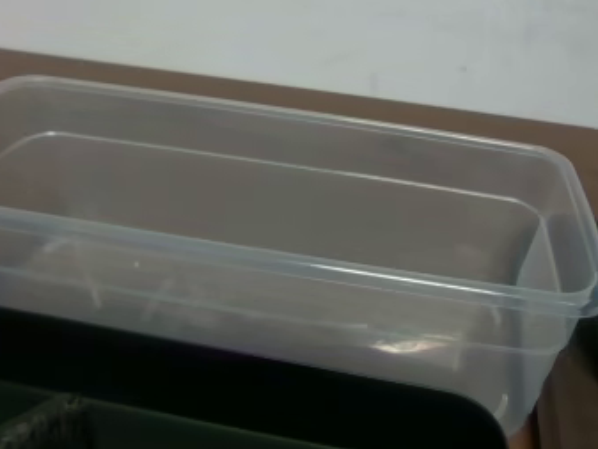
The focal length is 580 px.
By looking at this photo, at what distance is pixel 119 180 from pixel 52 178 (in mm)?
40

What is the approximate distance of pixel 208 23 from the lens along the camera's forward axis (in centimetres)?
59.5

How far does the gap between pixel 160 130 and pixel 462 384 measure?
0.218 metres

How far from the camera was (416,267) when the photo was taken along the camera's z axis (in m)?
0.354

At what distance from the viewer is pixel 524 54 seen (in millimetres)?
535

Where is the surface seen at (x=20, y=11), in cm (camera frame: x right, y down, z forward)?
(-28.7, -22.2, 63.5)

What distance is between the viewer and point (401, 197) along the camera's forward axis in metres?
0.330

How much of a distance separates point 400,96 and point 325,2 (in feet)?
0.388

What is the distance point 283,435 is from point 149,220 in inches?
7.00

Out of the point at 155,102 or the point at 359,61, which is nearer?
the point at 155,102

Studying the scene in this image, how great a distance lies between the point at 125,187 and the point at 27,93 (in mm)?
74

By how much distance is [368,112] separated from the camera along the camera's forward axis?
567mm

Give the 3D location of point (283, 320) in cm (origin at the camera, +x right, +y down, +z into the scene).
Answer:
(-0.6, 3.9, 23.7)

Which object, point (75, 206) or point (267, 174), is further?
point (75, 206)

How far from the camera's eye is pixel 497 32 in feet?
1.742

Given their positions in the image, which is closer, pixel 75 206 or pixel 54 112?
pixel 54 112

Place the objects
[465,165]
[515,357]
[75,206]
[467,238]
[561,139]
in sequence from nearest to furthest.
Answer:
[515,357] < [465,165] < [467,238] < [75,206] < [561,139]

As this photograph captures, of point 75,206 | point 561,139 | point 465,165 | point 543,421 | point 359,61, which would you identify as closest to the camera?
point 543,421

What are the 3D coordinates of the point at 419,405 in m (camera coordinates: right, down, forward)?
(0.051, 0.076, 0.236)

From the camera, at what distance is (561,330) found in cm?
21.0

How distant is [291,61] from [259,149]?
0.948 feet

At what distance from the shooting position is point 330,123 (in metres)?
0.317

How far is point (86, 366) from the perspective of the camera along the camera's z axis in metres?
0.272
